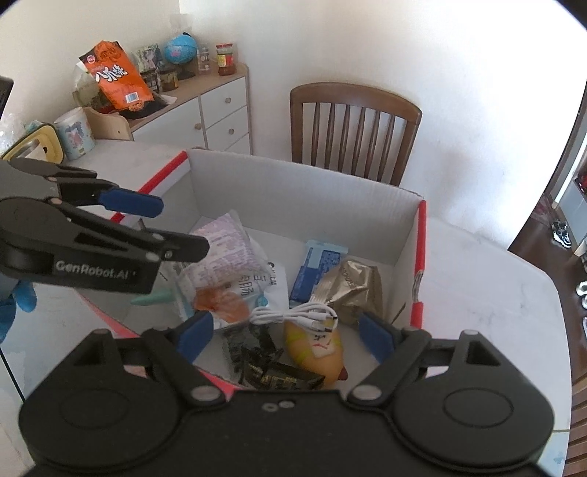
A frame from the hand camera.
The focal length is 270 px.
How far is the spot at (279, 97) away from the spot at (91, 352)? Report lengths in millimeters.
1128 mm

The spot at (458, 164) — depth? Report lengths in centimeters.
85.4 cm

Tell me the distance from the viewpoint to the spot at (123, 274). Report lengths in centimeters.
10.3 cm

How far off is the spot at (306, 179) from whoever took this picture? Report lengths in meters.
0.278 m

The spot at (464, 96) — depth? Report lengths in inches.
26.3 in

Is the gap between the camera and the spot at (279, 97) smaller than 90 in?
Yes

